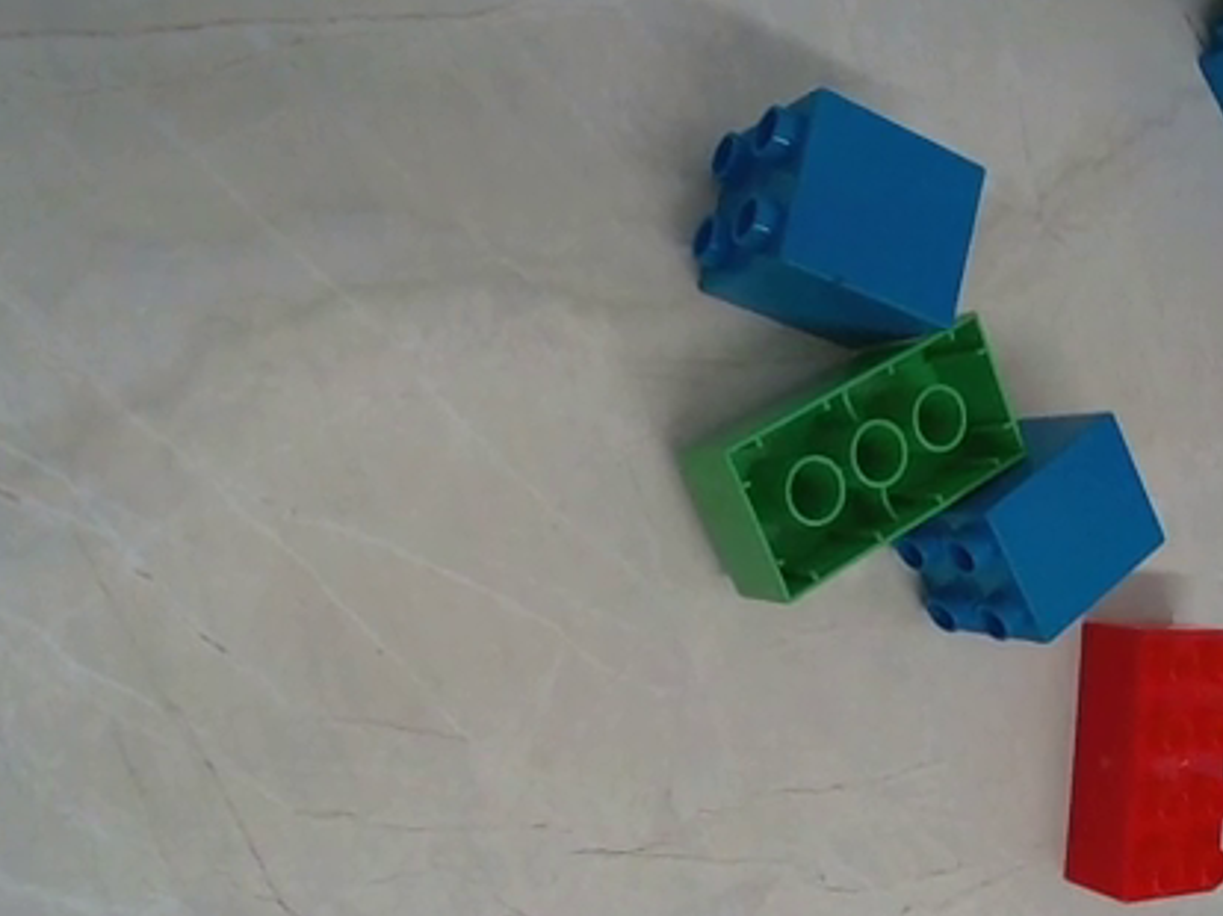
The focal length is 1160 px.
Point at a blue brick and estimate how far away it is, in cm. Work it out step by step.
Location: (840, 234)
Edges: (713, 173), (963, 262)
Span in pixels = sqrt((963 - 713)**2 + (262 - 173)**2) = 265 px
Actual span ~ 5.0 cm
Distance = focal length * actual span / span in pixels = 1160 * 5.0 / 265 = 21.9 cm
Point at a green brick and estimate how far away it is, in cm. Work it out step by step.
Location: (846, 465)
Edges: (713, 539), (999, 384)
Span in pixels = sqrt((999 - 713)**2 + (539 - 384)**2) = 325 px
Actual span ~ 6.7 cm
Distance = focal length * actual span / span in pixels = 1160 * 6.7 / 325 = 23.9 cm
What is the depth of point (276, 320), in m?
0.193
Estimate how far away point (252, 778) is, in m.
0.198
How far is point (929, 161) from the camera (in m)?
0.210
